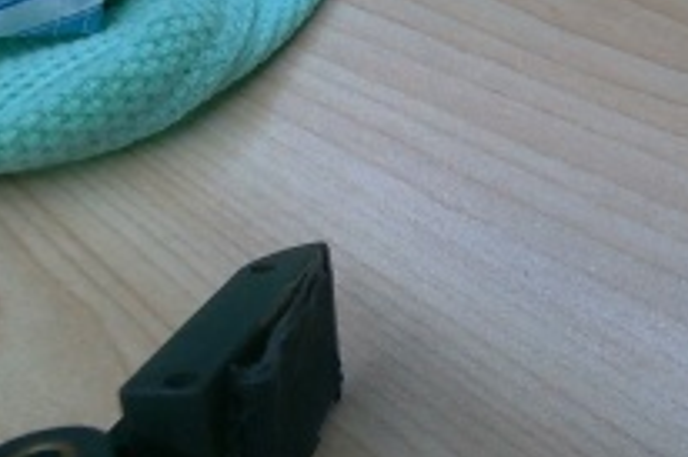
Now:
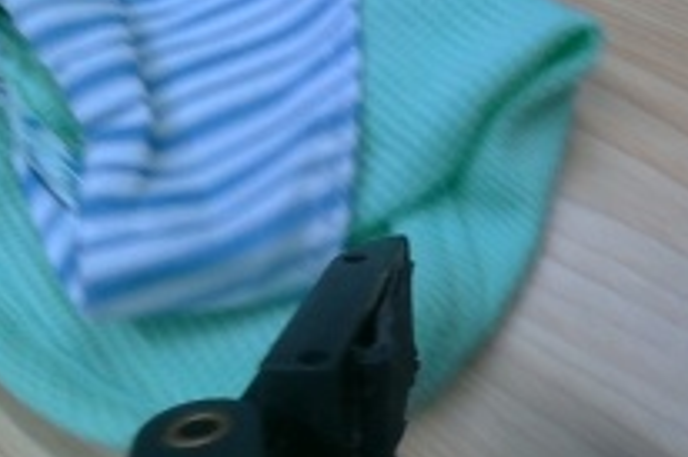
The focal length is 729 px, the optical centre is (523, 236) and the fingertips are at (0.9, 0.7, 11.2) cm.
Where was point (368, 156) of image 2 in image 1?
out of view
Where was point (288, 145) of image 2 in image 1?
out of view
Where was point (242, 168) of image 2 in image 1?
out of view
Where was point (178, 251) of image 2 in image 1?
out of view
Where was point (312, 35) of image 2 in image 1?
out of view
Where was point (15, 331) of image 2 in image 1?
out of view
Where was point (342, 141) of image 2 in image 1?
out of view
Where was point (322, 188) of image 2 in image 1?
out of view
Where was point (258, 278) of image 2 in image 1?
[3, 3]
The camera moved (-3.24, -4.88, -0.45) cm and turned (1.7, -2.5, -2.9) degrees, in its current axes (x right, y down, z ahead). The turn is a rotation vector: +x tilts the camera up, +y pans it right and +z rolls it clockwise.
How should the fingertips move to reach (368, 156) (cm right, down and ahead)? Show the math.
In image 1: out of view, so can't triangulate
Estimated depth: about 14.7 cm
Right of the camera = (x - centre x) * depth / focal length = (368 - 523) * 14.7 / 729 = -3.1 cm
Down from the camera = (y - centre y) * depth / focal length = (156 - 236) * 14.7 / 729 = -1.6 cm
From the fingertips = (right, down, depth) - fingertips = (-3.1, -1.6, 14.7) - (0.9, 0.7, 11.2) = (-4.0, -2.3, 3.5) cm
Would closing now pinch that exact spot? no
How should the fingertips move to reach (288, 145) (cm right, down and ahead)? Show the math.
In image 1: out of view, so can't triangulate
Estimated depth: about 14.1 cm
Right of the camera = (x - centre x) * depth / focal length = (288 - 523) * 14.1 / 729 = -4.5 cm
Down from the camera = (y - centre y) * depth / focal length = (145 - 236) * 14.1 / 729 = -1.8 cm
From the fingertips = (right, down, depth) - fingertips = (-4.5, -1.8, 14.1) - (0.9, 0.7, 11.2) = (-5.4, -2.5, 2.9) cm
Would closing now pinch that exact spot? no
